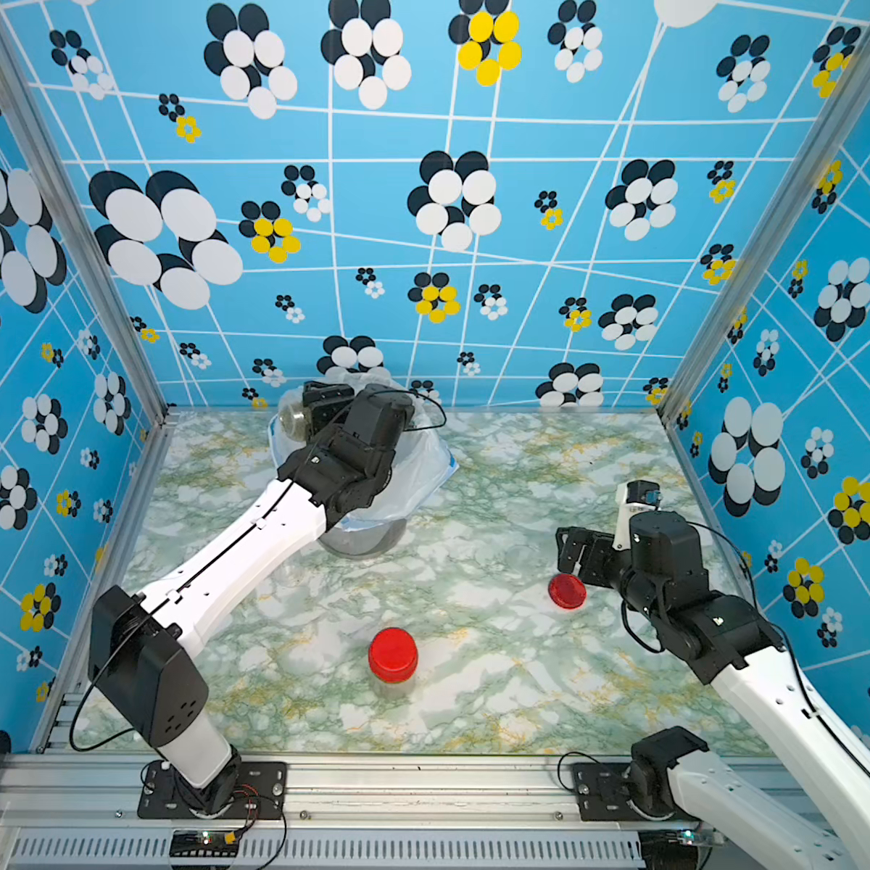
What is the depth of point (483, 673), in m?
0.860
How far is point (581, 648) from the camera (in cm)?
88.3
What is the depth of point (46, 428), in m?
0.871
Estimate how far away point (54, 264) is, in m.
0.898
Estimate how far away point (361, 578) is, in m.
0.963
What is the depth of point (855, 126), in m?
0.775
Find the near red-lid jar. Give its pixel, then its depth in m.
(393, 654), 0.753 m
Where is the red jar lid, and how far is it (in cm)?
(569, 592), 92.9 cm
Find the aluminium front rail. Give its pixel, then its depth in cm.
(336, 815), 74.1 cm
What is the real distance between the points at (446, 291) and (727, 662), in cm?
77.6
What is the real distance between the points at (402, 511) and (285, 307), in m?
0.496
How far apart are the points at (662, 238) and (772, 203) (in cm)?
16.8
